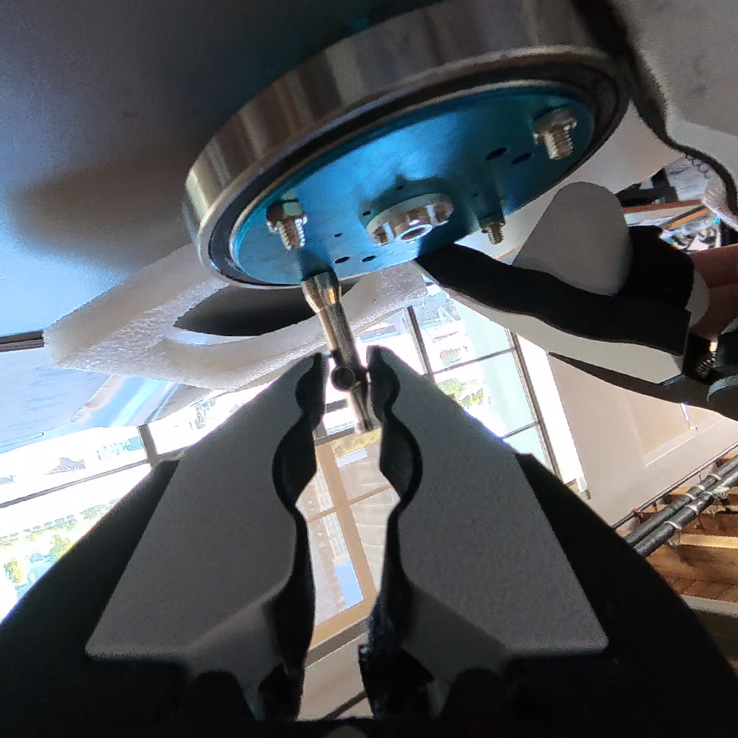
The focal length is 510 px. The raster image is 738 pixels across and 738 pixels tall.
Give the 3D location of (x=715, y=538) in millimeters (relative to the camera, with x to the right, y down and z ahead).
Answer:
(2670, 1346, 3970)

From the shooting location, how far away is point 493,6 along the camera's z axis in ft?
0.25

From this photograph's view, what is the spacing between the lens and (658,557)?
4.33 meters

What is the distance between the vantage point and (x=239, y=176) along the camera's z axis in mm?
85

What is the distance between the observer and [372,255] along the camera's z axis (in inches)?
5.42

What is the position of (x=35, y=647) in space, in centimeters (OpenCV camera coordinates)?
(-4.2, 3.5, 6.0)

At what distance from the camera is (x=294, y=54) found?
0.316ft

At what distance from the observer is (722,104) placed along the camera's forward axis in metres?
0.09

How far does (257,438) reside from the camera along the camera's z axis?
0.10 meters

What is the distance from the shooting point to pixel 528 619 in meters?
0.07

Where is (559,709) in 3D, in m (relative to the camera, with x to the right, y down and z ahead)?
(0.021, 0.039, 0.056)

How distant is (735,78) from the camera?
8.6cm
